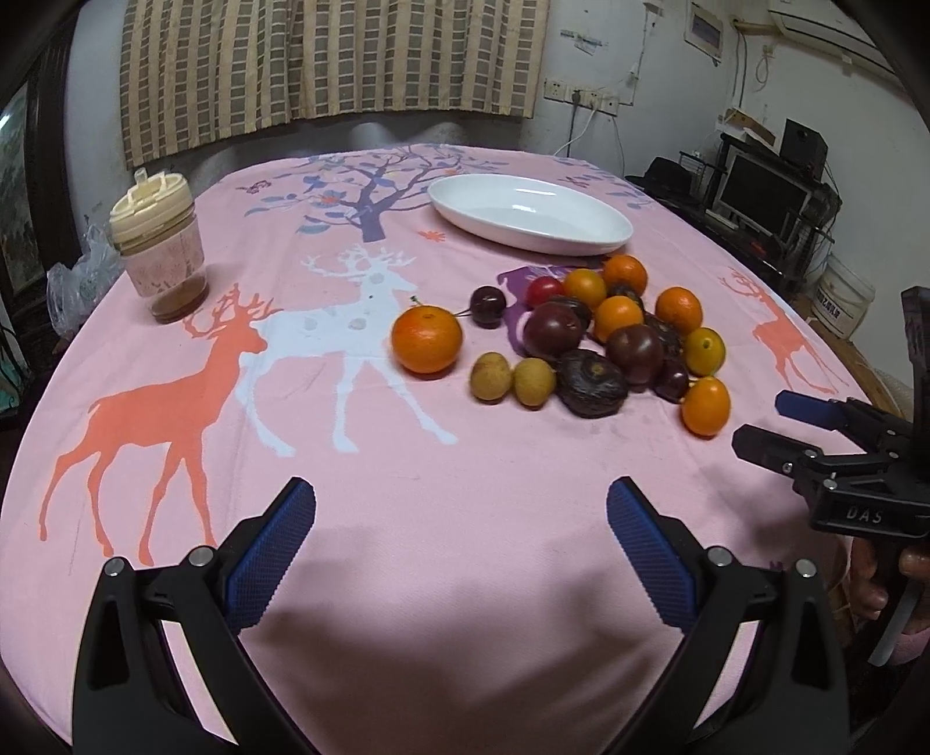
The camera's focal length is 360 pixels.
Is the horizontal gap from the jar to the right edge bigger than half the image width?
yes
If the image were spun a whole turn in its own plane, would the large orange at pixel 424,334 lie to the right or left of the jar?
right
